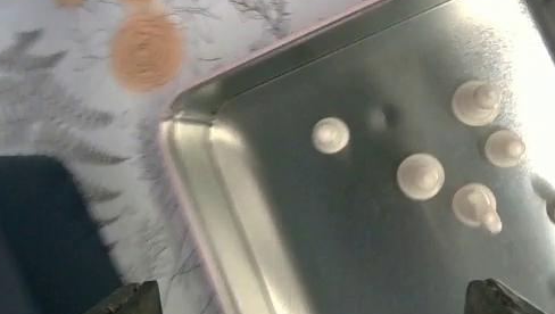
Find the depth of pixel (553, 32). Tell me briefly. Answer: It's 20.3 centimetres away.
From where this photo was taken, how far away is pixel (351, 173)? Tell me briefly. Answer: I'd say 22.6 centimetres.
in the picture how much farther away pixel (59, 55) is than pixel (367, 139)
Tell me briefly. Answer: 4.0 centimetres behind.
Now find how far pixel (59, 55) is from pixel (367, 139). Tell me briefly. Answer: I get 16.8 centimetres.
If I'm looking through this camera, how far away is pixel (513, 225)? Tell me briefly. Answer: 20.9 centimetres, roughly.
